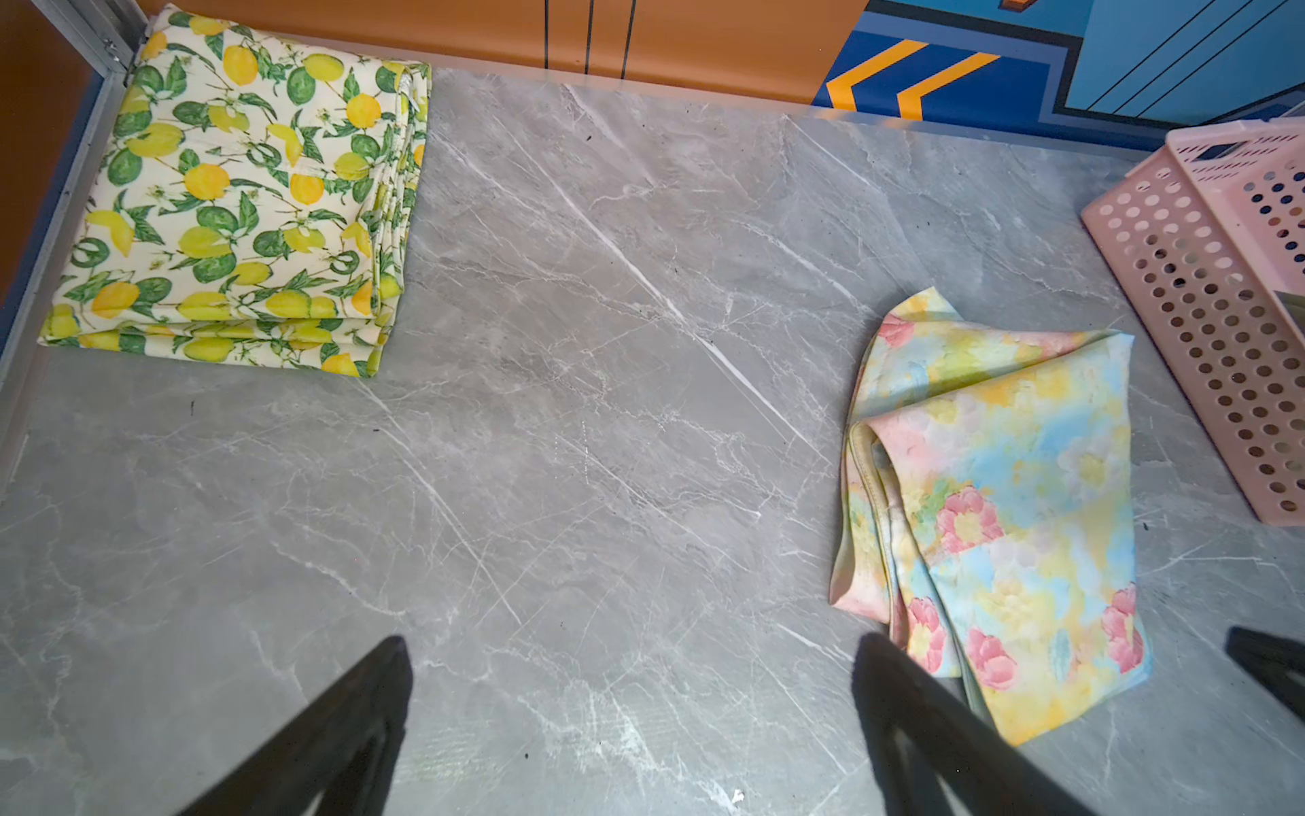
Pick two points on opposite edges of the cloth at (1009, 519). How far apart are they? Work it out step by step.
True size ~ 21.6 cm
Opposite edges: (843, 503), (1132, 531)
Apparent size = sqrt((1132 - 843)**2 + (531 - 503)**2) = 290 px
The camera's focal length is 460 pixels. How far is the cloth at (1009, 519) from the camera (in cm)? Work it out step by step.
Distance = focal length * true size / apparent size = 460 * 21.6 / 290 = 34.3 cm
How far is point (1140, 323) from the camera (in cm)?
44.8
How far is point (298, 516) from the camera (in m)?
0.266
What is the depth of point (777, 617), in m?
0.299
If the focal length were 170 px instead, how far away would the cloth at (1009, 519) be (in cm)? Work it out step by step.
Distance = focal length * true size / apparent size = 170 * 21.6 / 290 = 12.7 cm
